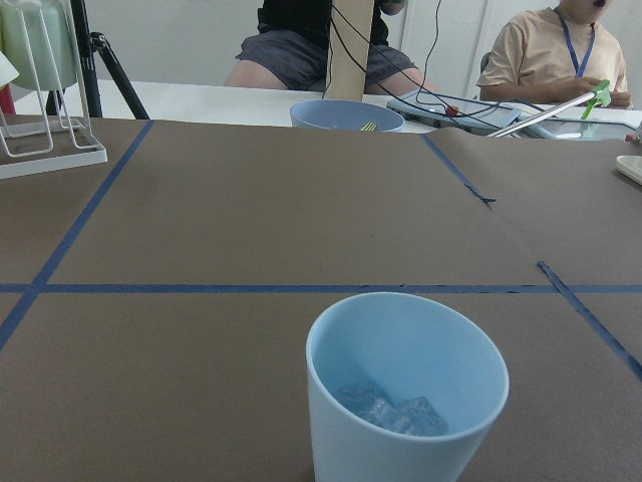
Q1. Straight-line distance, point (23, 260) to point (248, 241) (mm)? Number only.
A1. 172

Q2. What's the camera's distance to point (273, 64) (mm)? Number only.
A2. 1384

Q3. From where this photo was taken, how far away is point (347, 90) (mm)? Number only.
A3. 1249

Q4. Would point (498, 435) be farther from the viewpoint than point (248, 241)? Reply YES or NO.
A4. NO

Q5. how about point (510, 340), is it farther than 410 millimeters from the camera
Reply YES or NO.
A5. NO

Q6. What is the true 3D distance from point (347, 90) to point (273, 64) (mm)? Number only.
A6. 280

